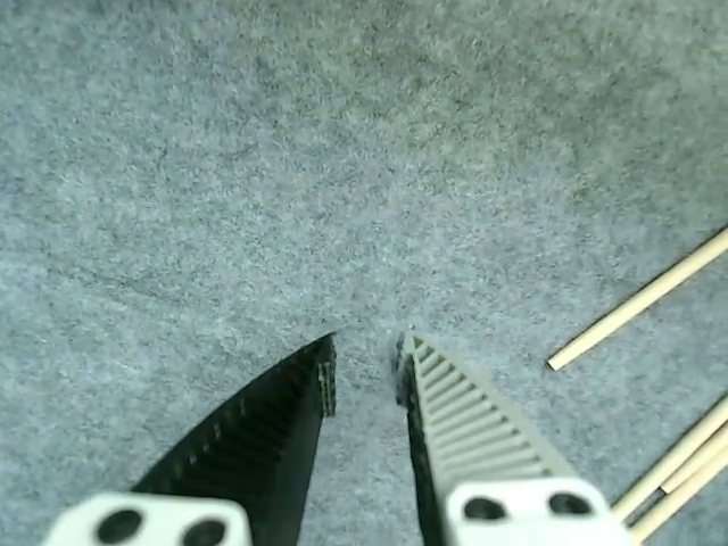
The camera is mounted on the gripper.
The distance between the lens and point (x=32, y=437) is 0.186 meters.
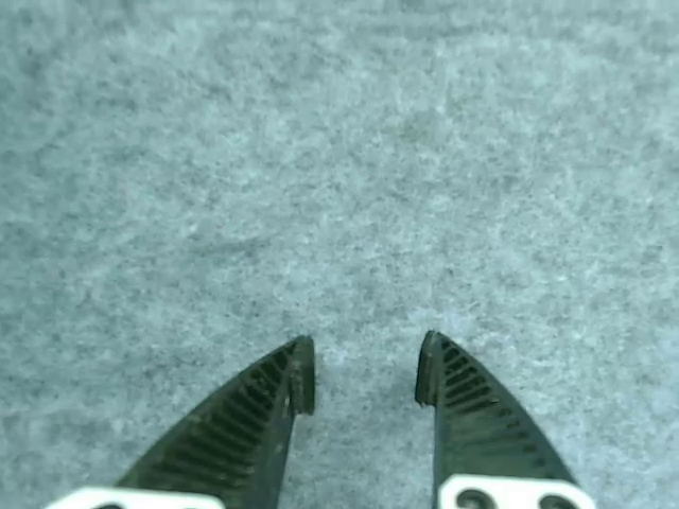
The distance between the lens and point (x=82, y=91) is 0.121 meters.
